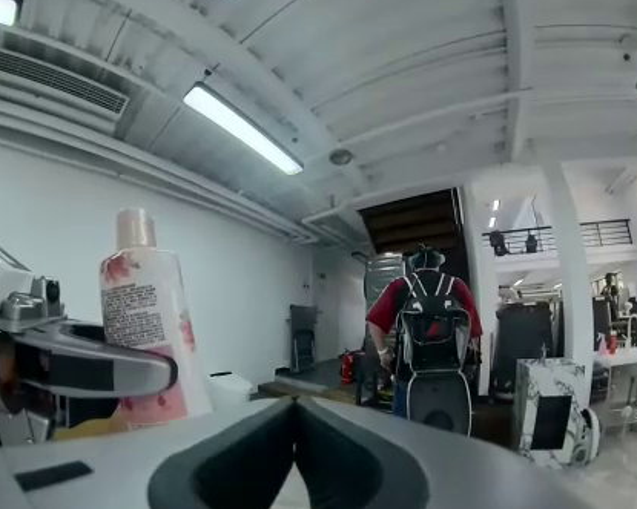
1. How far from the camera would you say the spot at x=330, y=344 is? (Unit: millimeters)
4903 mm
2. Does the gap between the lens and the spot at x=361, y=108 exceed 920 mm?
Yes
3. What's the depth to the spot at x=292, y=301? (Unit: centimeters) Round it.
401 cm
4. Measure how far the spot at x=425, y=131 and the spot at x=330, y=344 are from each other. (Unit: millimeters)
4323 mm
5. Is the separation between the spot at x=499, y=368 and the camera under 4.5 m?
Yes
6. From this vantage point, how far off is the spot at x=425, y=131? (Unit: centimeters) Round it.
215 cm
